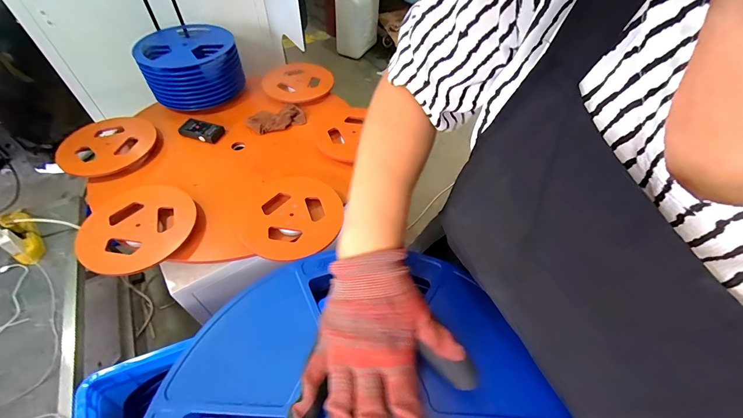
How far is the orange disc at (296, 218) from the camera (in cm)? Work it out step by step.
Edges: (237, 220), (342, 220)
Real size ≈ 28.8 cm
Size in pixels = 342 - 237 = 105 px
Focal length ≈ 330 px
Distance = focal length * real size / size in pixels = 330 * 28.8 / 105 = 90.5 cm
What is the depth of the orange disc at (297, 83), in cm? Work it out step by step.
Edges: (261, 87), (334, 78)
Real size ≈ 28.4 cm
Size in pixels = sqrt((334 - 261)^2 + (87 - 78)^2) = 74 px
Distance = focal length * real size / size in pixels = 330 * 28.4 / 74 = 126.6 cm
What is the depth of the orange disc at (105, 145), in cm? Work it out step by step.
Edges: (55, 162), (158, 134)
Real size ≈ 34.3 cm
Size in pixels = sqrt((158 - 55)^2 + (162 - 134)^2) = 107 px
Distance = focal length * real size / size in pixels = 330 * 34.3 / 107 = 105.8 cm
